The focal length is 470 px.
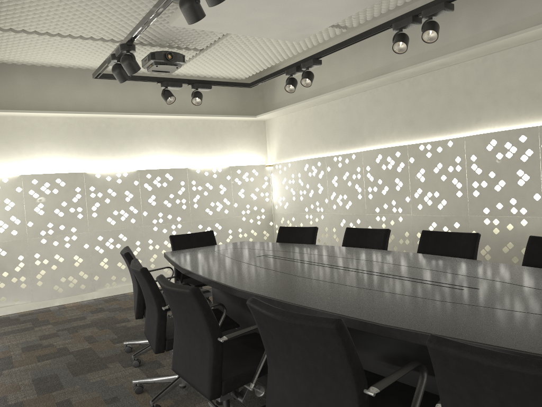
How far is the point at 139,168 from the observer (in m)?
5.54

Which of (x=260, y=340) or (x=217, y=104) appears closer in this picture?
(x=260, y=340)

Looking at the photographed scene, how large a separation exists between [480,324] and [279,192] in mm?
4822

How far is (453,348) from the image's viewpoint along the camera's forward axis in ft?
3.30

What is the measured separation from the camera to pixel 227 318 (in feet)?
8.71

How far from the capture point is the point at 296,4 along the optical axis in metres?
2.71

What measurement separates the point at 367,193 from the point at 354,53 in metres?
1.48

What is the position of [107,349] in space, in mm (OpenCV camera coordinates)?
(-1206, 1077, 3467)

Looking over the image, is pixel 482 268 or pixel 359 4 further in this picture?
pixel 359 4

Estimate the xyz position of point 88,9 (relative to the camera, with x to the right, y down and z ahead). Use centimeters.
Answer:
(-133, -141, 341)

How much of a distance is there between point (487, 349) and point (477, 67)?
11.0 ft

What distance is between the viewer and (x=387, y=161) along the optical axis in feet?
14.9

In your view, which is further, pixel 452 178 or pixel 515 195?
pixel 452 178

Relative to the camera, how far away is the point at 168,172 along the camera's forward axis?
5.56 meters

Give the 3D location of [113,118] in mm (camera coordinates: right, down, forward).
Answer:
(-1809, -973, 5375)

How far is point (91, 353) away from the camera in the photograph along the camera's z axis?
3399 mm

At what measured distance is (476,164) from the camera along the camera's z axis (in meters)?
3.76

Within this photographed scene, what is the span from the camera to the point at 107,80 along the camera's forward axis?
17.5ft

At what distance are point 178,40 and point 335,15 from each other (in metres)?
1.86

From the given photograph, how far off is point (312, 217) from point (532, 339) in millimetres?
4413

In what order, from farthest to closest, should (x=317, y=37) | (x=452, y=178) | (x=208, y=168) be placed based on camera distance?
(x=208, y=168) → (x=317, y=37) → (x=452, y=178)

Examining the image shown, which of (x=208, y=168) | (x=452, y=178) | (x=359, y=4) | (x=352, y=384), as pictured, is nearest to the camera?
(x=352, y=384)

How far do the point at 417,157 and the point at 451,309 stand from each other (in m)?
2.86
